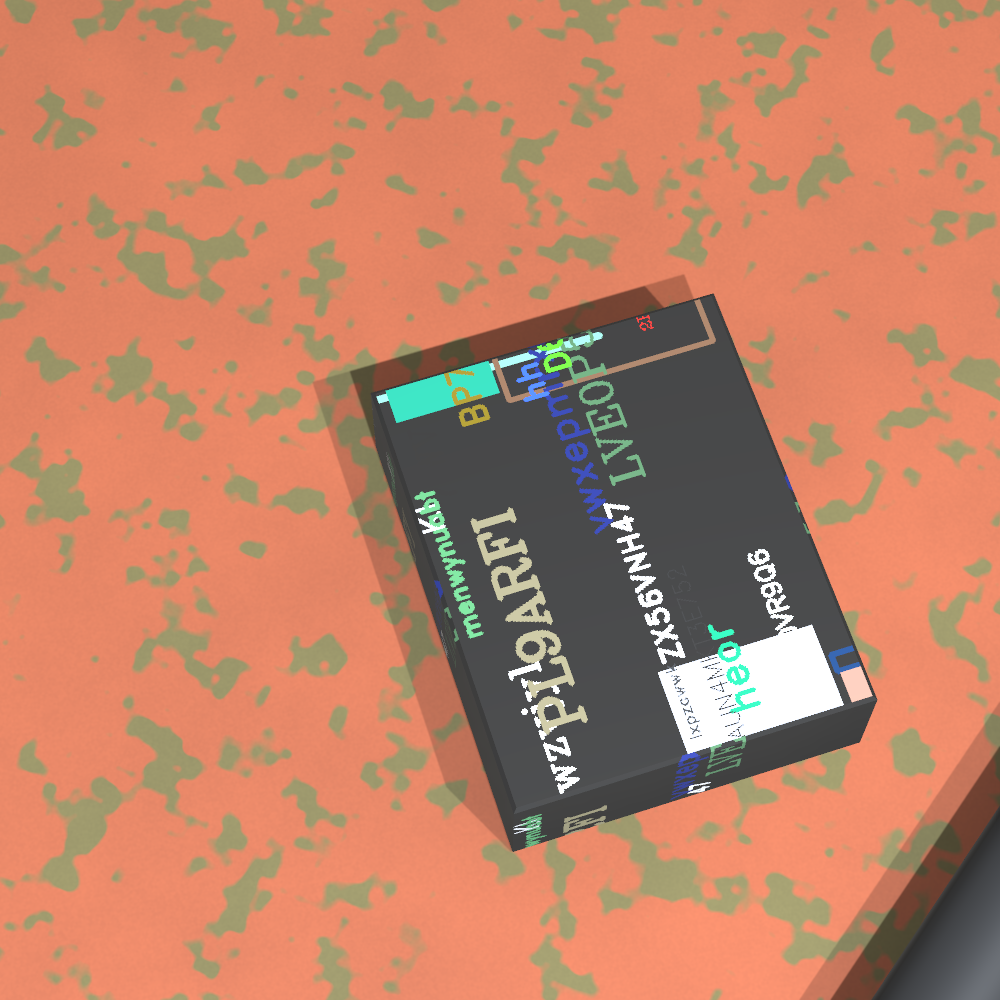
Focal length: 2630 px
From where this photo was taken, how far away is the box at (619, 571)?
50.5 centimeters
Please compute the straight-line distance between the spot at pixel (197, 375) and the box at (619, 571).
10.6 centimeters
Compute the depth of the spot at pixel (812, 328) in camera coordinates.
55.6 centimeters
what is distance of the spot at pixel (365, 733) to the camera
52.0 centimeters
